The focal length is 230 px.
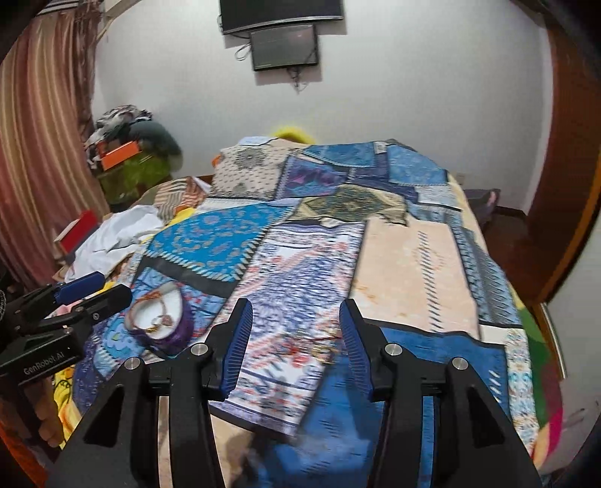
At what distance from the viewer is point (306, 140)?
1397mm

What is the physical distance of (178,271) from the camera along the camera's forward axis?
338mm

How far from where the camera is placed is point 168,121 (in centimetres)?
137.7

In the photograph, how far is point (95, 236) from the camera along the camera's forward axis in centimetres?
67.0

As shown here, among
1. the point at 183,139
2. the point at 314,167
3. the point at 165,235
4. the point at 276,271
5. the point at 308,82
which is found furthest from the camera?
the point at 183,139

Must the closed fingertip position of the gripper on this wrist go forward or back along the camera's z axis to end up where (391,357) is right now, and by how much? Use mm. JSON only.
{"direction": "back", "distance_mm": 59}

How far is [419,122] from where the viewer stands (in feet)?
3.772

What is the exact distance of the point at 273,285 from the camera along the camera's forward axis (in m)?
0.264

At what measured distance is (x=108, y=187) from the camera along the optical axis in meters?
1.270

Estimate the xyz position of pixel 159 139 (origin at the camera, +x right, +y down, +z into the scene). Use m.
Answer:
(-0.944, -0.768, 1.312)

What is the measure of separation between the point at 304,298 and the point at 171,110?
1772 mm

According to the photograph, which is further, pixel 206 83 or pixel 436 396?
pixel 206 83

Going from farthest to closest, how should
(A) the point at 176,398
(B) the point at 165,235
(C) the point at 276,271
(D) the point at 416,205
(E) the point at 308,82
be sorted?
1. (E) the point at 308,82
2. (D) the point at 416,205
3. (B) the point at 165,235
4. (C) the point at 276,271
5. (A) the point at 176,398

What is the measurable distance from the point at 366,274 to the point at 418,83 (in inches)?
56.15

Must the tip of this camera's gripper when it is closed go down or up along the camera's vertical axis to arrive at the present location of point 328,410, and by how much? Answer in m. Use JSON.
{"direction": "down", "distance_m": 0.077}

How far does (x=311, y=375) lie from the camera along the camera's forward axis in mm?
169

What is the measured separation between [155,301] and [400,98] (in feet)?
5.018

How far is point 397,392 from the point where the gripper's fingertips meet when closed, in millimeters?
81

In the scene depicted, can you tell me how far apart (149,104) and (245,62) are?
32.94 inches

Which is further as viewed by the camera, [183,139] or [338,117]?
[183,139]

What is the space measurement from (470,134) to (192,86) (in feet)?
6.331

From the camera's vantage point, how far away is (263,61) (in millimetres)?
1015

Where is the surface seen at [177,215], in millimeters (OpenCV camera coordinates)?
(-354, -102, 650)

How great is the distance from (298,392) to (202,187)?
3.365 feet

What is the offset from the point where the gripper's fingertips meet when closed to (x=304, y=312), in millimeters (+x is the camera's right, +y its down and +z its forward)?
(11, 27, 97)

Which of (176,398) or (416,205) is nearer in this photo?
(176,398)

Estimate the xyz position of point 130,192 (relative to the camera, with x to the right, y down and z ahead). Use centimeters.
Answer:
(-112.2, -38.7, 128.3)
